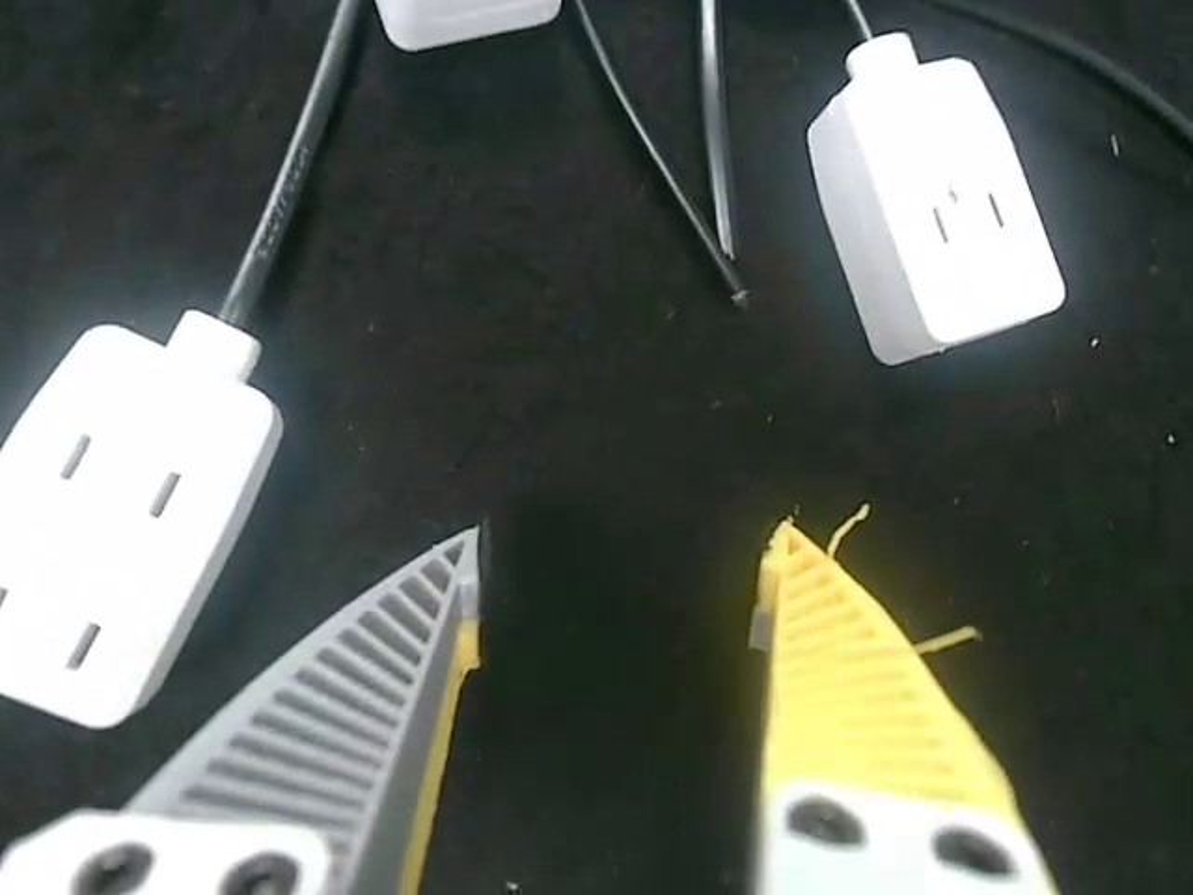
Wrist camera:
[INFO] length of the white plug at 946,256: 5.5 centimeters.
